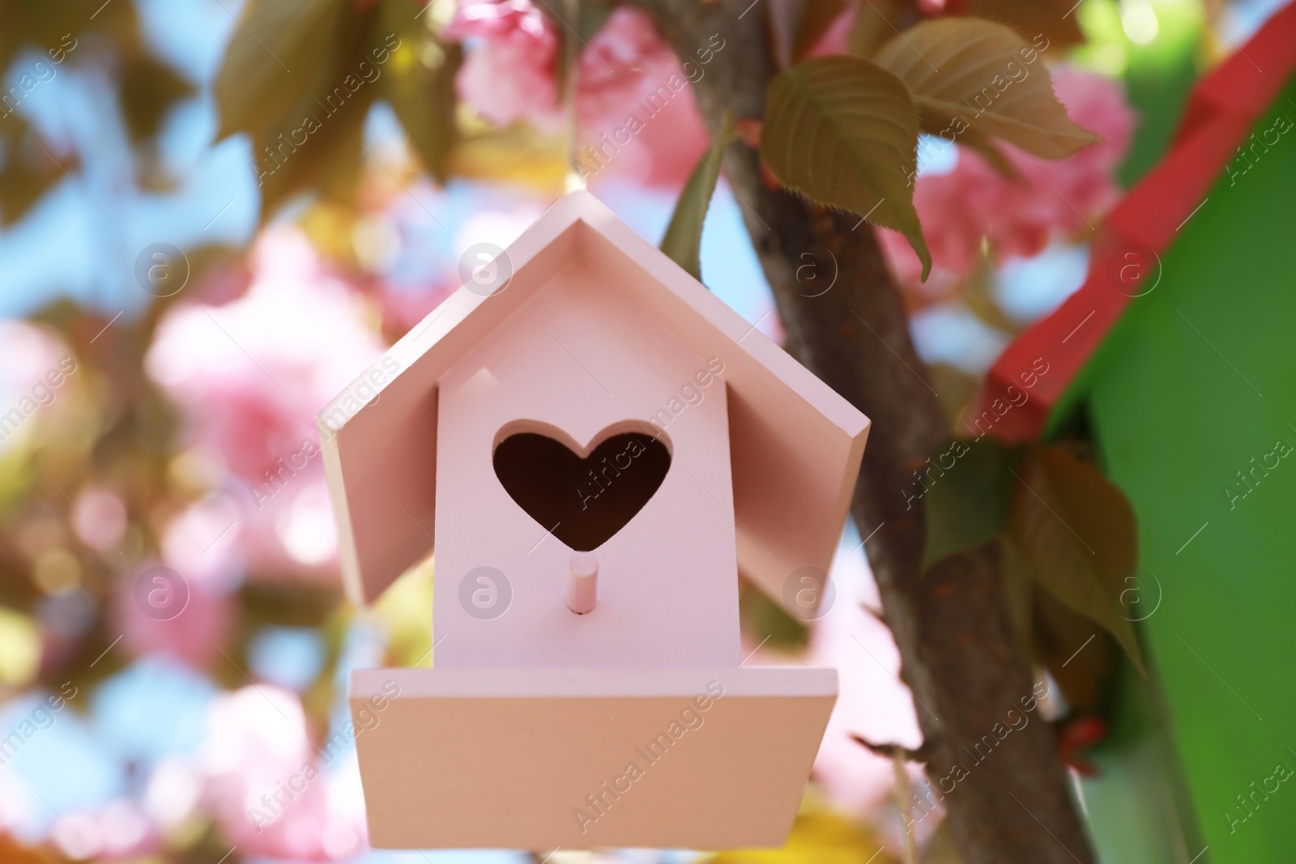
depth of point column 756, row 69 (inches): 22.9
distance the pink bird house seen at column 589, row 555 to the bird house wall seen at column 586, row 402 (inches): 2.2
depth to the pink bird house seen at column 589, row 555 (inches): 18.3
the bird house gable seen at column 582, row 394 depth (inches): 19.9
